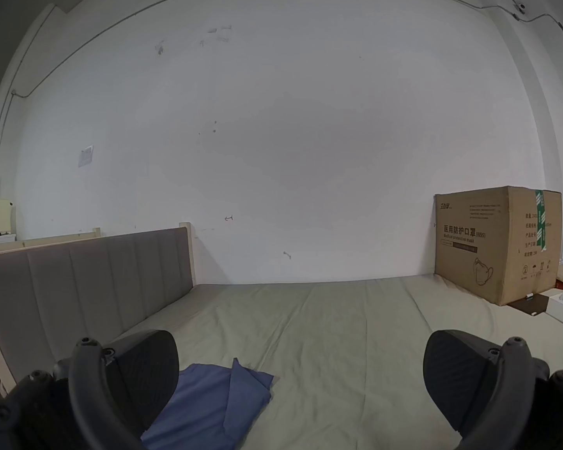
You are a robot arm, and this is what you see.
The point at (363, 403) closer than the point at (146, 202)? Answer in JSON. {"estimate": true}
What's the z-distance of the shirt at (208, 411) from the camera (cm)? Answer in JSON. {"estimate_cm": 33.6}
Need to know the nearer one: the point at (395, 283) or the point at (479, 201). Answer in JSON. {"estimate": "point at (479, 201)"}
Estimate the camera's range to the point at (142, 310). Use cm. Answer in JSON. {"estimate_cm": 76.5}
